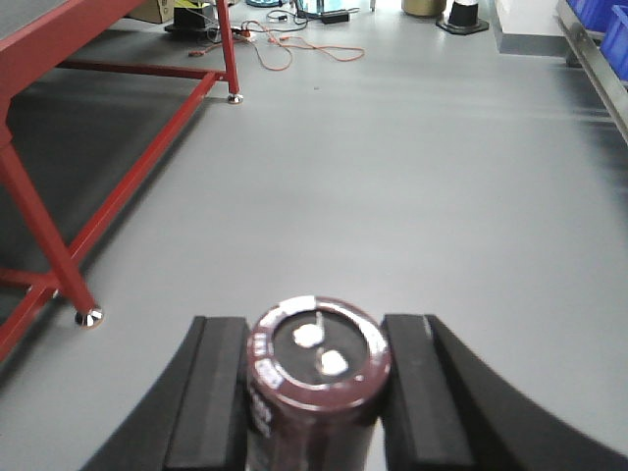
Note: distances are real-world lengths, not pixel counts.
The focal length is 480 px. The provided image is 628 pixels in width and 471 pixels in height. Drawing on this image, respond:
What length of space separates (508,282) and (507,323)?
0.15 m

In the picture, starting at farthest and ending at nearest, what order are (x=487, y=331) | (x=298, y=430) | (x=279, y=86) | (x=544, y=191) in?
(x=279, y=86) > (x=544, y=191) > (x=487, y=331) > (x=298, y=430)

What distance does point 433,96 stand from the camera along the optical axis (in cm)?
258.2

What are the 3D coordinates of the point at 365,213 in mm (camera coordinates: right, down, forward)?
(192, -22, 1783)

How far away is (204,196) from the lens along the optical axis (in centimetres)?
185.5

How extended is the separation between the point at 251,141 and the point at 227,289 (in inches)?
34.87

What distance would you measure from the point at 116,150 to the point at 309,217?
102.2 cm

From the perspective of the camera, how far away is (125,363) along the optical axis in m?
1.31

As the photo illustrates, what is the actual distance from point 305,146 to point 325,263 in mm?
725

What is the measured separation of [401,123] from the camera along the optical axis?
2328 millimetres

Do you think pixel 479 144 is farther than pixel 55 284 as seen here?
Yes

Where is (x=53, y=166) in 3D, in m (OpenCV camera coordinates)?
(-1.121, -0.230, 2.111)

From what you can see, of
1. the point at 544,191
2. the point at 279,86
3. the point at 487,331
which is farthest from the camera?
the point at 279,86

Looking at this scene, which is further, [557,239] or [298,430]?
[557,239]

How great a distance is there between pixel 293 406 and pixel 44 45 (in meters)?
1.34

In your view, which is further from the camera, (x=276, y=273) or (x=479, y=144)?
(x=479, y=144)

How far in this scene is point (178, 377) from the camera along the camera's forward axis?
0.329ft

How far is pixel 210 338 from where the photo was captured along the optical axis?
0.11 meters

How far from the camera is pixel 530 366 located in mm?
1333

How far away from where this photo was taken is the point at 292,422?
0.322ft

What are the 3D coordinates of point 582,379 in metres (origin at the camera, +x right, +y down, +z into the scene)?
(0.713, 0.425, 1.299)

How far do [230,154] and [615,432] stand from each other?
1632mm

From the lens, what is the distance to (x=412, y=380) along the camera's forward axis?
10.2cm
